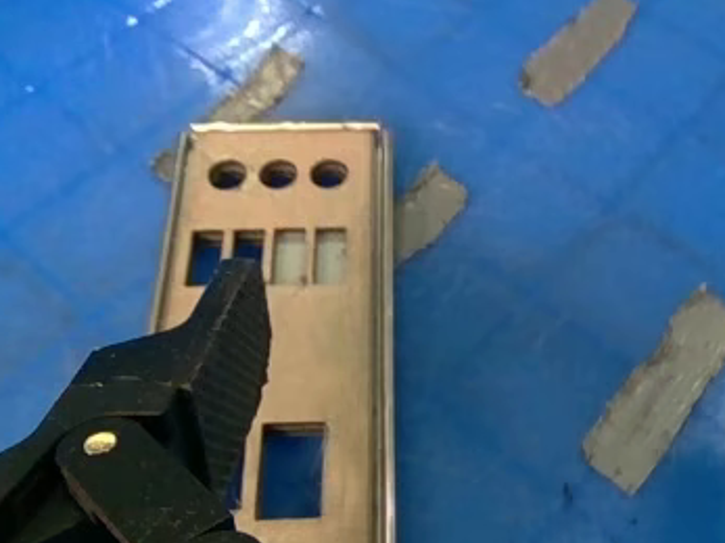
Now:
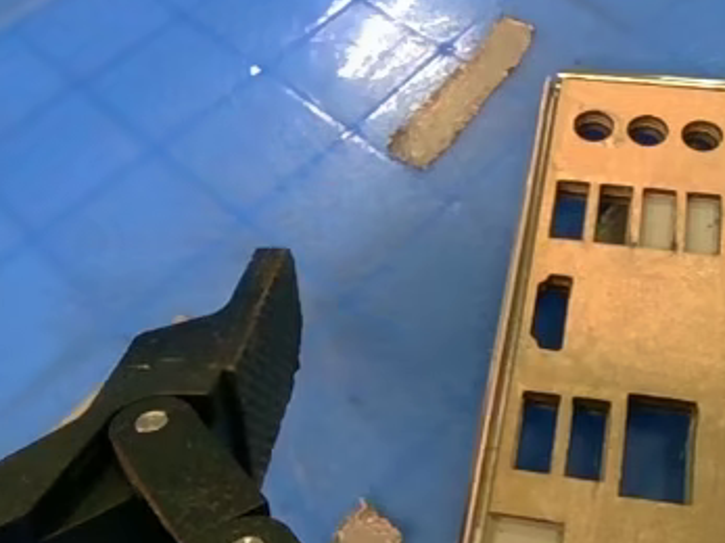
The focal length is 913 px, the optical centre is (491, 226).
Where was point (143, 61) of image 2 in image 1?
out of view
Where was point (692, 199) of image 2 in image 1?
moved
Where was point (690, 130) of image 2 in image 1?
moved
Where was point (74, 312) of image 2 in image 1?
out of view
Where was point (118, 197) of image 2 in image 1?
out of view
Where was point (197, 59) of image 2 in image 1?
out of view
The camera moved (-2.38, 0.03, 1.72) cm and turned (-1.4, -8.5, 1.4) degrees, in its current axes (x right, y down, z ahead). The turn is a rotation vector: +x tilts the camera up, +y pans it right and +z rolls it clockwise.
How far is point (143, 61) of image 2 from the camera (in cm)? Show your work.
Same point in image 1: out of view, so can't triangulate
Depth by eye: about 22.1 cm
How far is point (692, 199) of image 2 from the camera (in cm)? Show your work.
Same point in image 1: it moved, so can't triangulate
Depth by eye: about 18.0 cm
